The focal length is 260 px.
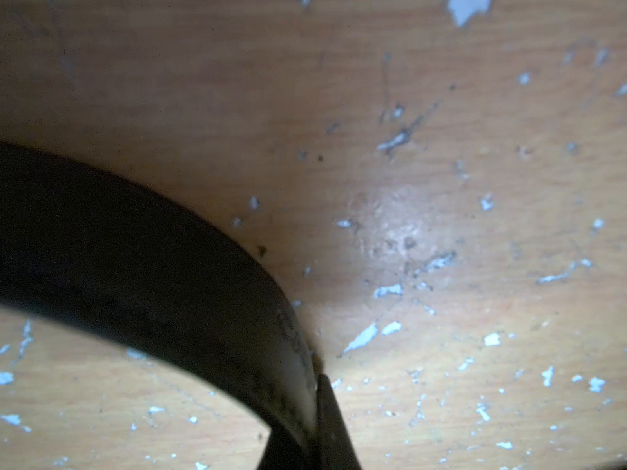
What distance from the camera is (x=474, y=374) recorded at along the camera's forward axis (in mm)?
109

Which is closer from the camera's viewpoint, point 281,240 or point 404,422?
point 281,240

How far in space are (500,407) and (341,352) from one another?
89mm

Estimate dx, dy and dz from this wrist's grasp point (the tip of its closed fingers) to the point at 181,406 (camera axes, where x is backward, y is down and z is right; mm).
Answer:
(-5, 13, -46)

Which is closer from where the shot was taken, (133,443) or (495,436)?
(133,443)

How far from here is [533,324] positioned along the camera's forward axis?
9.7 centimetres

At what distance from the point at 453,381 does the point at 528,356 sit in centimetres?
2.9

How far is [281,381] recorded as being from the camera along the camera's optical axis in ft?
0.203

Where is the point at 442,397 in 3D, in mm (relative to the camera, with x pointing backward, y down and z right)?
(-116, 65, 54)

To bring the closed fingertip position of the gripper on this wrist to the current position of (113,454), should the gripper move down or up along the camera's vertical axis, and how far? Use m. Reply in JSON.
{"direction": "down", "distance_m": 0.044}

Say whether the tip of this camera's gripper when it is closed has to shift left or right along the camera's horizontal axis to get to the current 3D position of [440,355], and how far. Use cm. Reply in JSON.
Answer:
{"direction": "right", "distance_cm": 5.3}

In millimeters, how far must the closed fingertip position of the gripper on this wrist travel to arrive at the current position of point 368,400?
35

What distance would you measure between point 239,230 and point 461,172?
2.14 inches

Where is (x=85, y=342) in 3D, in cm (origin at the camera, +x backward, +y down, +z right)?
(-7.7, 3.2, -7.2)

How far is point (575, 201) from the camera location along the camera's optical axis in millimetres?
73

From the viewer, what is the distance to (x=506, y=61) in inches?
2.12

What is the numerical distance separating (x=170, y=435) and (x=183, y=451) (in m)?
0.015

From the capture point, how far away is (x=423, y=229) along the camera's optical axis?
71 mm

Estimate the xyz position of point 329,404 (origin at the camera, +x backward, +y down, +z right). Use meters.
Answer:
(-0.076, 0.046, 0.004)

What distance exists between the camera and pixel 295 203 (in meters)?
0.062

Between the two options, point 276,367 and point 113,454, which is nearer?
point 276,367

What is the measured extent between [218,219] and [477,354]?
0.103 m

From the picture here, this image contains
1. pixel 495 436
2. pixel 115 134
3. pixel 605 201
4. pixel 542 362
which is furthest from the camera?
pixel 495 436

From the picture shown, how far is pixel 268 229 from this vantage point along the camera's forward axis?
6.5cm

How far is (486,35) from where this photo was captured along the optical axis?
0.051 meters

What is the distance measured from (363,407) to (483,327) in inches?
2.24

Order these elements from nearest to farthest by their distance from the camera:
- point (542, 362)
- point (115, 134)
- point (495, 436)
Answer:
point (115, 134)
point (542, 362)
point (495, 436)
